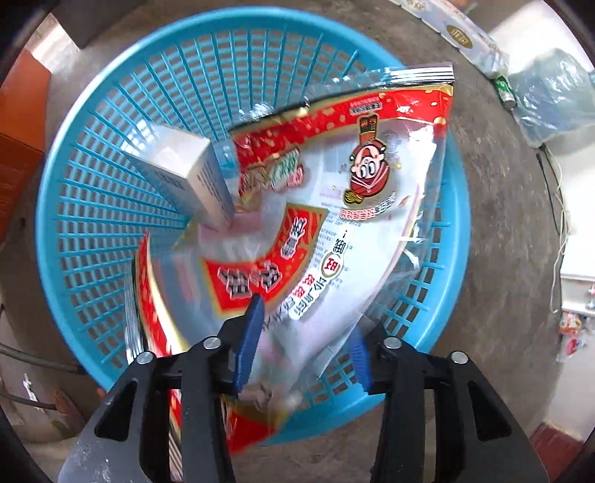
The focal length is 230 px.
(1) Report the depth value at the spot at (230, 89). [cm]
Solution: around 17.3 cm
